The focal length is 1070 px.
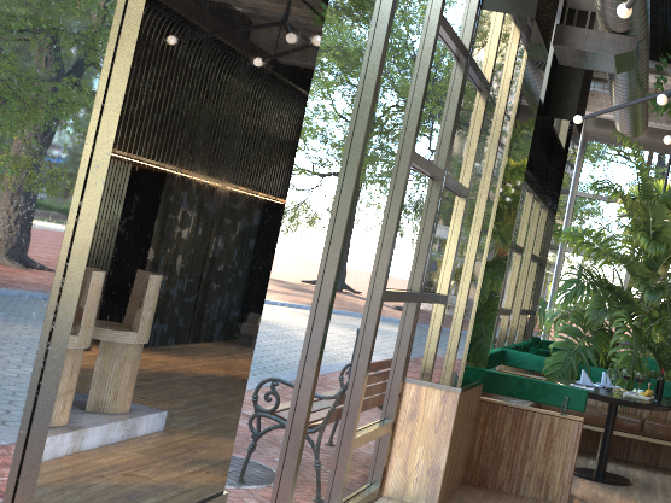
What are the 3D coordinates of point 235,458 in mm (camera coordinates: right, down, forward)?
(-392, 846, 4574)

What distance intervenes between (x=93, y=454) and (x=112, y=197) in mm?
561

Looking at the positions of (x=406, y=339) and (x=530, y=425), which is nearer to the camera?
(x=406, y=339)

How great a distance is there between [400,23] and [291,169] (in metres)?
2.59

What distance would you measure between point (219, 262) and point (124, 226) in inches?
20.6

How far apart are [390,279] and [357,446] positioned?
991mm

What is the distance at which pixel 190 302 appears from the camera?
2728 millimetres

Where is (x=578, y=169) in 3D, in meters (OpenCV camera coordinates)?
(3.41, -1.16, 14.88)

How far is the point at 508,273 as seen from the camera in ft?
35.8

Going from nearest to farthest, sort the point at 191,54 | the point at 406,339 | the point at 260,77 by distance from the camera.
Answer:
1. the point at 191,54
2. the point at 260,77
3. the point at 406,339

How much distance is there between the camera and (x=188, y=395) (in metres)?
2.84

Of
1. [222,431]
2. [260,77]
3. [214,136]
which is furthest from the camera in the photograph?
[222,431]

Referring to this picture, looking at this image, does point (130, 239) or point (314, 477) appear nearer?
point (130, 239)

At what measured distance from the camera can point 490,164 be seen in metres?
7.01

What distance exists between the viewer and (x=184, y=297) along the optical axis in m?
2.69

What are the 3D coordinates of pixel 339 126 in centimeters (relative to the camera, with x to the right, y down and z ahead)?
(2, -57, 497)

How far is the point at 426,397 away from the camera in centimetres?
704

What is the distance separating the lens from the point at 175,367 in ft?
8.94

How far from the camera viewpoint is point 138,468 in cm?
265

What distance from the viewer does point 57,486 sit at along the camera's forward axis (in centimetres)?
231

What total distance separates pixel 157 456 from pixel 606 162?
42.4 ft

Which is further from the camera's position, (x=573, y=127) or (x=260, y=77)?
(x=573, y=127)

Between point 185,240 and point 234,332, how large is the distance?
19.2 inches
